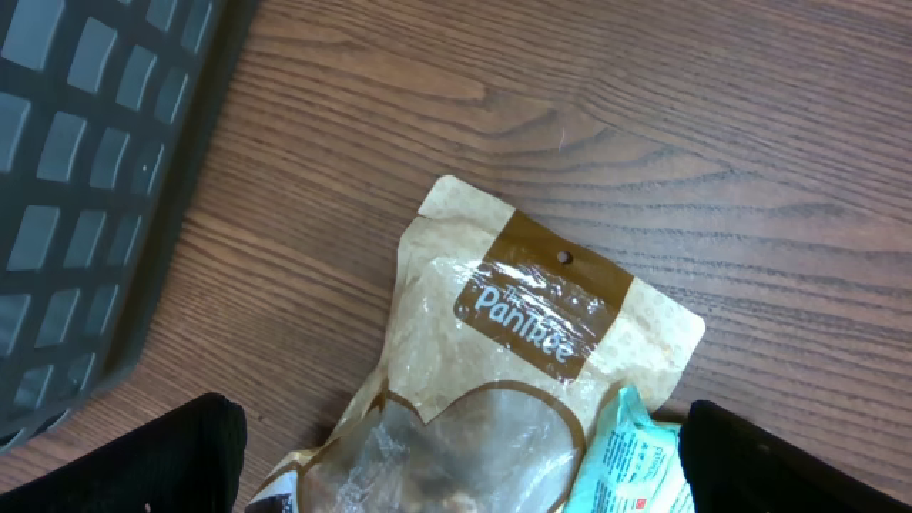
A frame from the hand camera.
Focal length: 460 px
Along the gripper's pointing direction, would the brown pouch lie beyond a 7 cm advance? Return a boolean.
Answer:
True
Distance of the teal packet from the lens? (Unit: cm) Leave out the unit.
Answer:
20.5
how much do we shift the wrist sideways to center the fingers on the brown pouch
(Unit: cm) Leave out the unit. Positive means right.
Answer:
3.4
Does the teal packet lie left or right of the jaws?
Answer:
right
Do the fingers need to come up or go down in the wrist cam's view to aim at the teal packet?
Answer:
down
